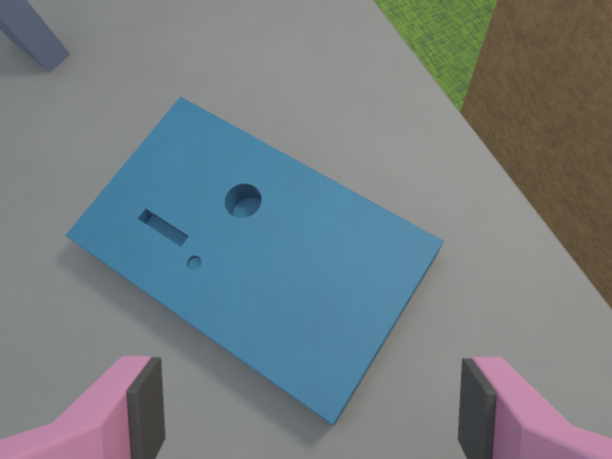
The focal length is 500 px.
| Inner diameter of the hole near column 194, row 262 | 0.9 cm |
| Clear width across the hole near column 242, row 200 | 2.3 cm |
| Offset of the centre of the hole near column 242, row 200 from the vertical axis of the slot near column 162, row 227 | 5.0 cm |
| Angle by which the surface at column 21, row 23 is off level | 90 deg |
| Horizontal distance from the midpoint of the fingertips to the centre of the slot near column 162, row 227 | 14.4 cm |
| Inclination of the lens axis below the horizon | 69 deg |
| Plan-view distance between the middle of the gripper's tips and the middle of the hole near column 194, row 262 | 11.3 cm |
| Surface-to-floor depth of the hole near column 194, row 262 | 0.4 cm |
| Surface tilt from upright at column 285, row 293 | 90 deg |
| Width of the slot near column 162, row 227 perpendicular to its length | 0.8 cm |
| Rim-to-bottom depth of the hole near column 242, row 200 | 2.1 cm |
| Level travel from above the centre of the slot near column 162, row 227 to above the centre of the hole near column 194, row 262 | 3.1 cm |
